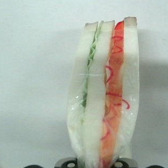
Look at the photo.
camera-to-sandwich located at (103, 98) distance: 12.4 centimeters
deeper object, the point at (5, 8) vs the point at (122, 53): The point at (5, 8)
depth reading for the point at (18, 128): 28.5 centimeters
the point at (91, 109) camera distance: 12.3 centimeters
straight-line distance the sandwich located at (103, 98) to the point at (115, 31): 5.6 centimeters
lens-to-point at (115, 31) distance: 15.2 centimeters
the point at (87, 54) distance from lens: 14.4 centimeters
